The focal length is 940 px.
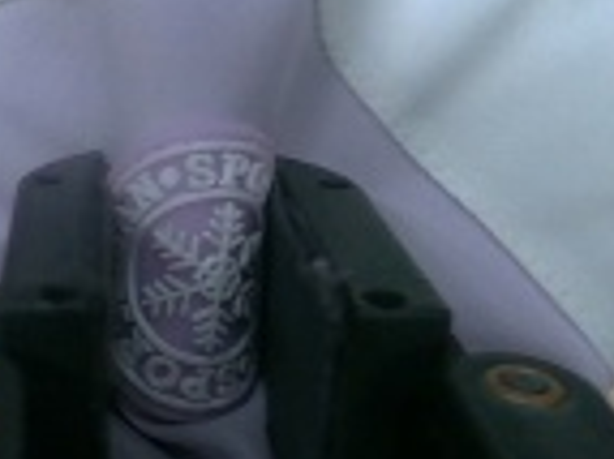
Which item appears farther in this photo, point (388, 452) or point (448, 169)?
point (448, 169)

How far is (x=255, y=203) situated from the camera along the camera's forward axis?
0.096 metres

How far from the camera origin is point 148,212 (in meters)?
0.093

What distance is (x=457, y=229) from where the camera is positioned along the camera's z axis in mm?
113

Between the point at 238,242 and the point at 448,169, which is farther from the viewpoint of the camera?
the point at 448,169

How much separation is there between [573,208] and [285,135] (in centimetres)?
3.3

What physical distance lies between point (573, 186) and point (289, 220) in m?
0.039

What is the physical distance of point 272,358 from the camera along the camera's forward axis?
9.4 cm

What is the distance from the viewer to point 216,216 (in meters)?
0.094

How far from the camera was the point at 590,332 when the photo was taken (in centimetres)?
11.1

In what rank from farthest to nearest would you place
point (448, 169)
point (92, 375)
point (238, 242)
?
point (448, 169) > point (238, 242) > point (92, 375)

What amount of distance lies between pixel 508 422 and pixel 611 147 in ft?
0.179

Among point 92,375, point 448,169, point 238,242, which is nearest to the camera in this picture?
point 92,375

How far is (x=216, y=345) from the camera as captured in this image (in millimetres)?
94

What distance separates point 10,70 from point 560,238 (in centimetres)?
6.5

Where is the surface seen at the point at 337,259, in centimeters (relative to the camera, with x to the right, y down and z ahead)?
(0.2, 0.3, 8.4)

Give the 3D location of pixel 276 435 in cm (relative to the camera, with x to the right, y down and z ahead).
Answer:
(-0.3, 2.0, 9.2)

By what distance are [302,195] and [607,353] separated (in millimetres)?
39

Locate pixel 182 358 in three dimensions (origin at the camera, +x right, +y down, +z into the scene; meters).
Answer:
(-0.013, 0.013, 0.093)

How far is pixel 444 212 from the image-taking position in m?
0.114

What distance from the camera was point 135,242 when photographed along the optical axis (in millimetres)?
93

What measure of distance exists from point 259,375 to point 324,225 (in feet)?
0.060
